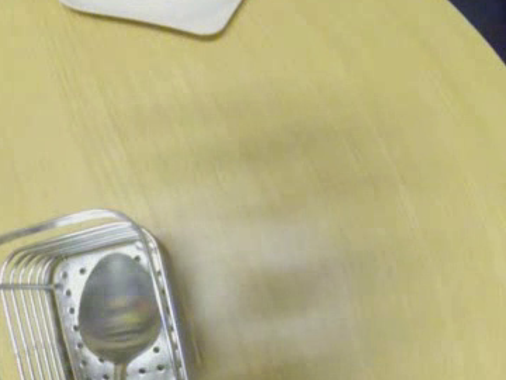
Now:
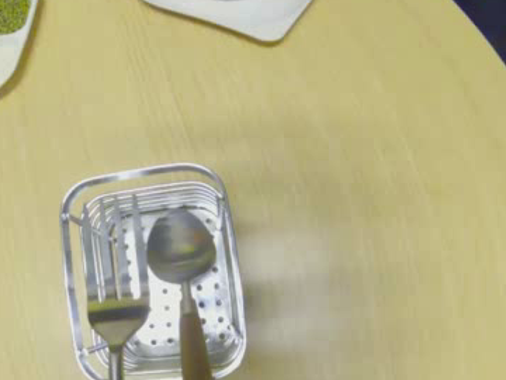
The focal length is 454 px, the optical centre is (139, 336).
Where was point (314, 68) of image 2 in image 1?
[262, 59]
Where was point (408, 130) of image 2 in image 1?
[377, 119]
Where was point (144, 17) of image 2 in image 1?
[70, 25]
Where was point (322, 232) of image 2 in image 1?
[288, 250]
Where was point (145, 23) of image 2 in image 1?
[71, 31]
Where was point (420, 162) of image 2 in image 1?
[395, 155]
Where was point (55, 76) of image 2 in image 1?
out of view
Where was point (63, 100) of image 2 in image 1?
out of view
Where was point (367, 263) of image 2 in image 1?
[343, 280]
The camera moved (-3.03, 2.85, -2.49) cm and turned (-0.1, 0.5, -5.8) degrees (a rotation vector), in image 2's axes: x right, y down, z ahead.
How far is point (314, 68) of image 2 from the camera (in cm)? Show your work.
Same point in image 1: (262, 59)
Lens distortion: too large to triangulate
Depth by eye ≈ 25.4 cm
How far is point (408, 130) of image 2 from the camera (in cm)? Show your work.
Same point in image 1: (377, 119)
Lens distortion: too large to triangulate
Depth by eye ≈ 24.6 cm
